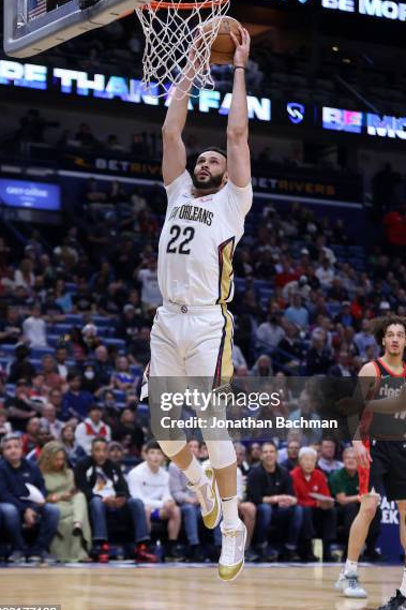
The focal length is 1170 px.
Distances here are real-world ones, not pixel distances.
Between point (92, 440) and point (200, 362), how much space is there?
7097mm

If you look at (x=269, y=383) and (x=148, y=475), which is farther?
(x=269, y=383)

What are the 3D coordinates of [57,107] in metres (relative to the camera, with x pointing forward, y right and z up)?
(25.03, -3.12, 4.22)

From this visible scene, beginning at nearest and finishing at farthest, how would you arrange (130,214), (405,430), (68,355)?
(405,430)
(68,355)
(130,214)

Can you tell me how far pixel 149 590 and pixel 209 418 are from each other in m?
3.00

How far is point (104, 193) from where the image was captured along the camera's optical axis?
2365 centimetres

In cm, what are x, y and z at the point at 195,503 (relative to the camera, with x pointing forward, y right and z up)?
(1314, -8, -222)

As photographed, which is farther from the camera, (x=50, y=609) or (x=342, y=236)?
(x=342, y=236)

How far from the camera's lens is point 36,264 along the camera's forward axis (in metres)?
19.7

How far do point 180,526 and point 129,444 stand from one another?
70.4 inches

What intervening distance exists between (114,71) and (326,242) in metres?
6.61

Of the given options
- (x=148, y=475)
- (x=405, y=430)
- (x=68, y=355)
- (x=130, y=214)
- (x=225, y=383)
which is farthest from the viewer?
(x=130, y=214)

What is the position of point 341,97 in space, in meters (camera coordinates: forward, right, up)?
(23.82, 2.81, 4.23)

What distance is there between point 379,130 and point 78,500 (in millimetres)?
13774

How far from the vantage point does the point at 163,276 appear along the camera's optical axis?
23.2 feet

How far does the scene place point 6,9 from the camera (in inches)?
291

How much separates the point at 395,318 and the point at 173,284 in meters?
2.58

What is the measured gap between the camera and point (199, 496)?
743cm

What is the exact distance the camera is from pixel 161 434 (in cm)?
709

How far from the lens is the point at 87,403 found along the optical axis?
15.3m

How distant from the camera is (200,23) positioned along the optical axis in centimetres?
712

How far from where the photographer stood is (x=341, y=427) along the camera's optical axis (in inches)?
550

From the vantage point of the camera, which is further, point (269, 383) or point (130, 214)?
point (130, 214)
